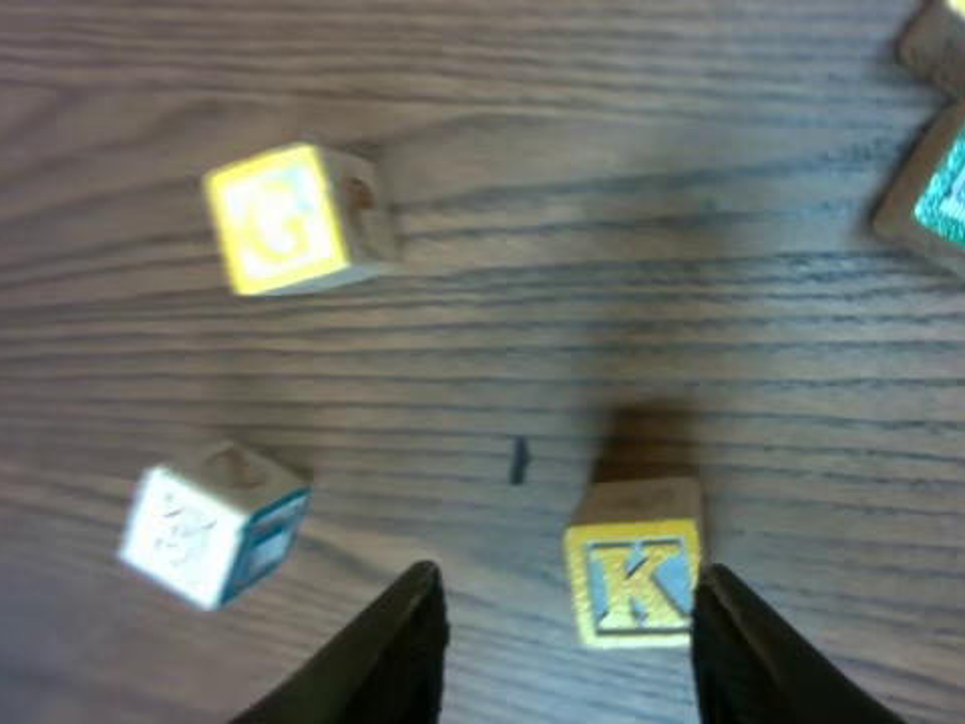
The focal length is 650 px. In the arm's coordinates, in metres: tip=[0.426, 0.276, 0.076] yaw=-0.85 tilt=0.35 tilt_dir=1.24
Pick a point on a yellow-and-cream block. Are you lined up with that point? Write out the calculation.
Yellow-and-cream block: pixel (290, 218)
Spot straight below the gripper: (620, 452)
Error right in the picture ≈ -0.075 m
Error up in the picture ≈ 0.059 m
Picture right, in the arm's axes = (cos(yaw), sin(yaw)) = (cos(-0.85), sin(-0.85)) = (0.660, -0.751)
Picture up, in the arm's axes = (-sin(yaw), cos(yaw)) = (0.751, 0.660)
Move = error right * picture right + error up * picture up = -0.075 * (0.660, -0.751) + 0.059 * (0.751, 0.660) = (-0.005, 0.095) m
New position = tip + move = (0.426, 0.276) + (-0.005, 0.095) = (0.421, 0.371) m
Distance to move = sqrt((-0.005)^2 + 0.095^2) = 0.095 m
Lined up (within 0.02 m)? 0.095 >= 0.02, so no
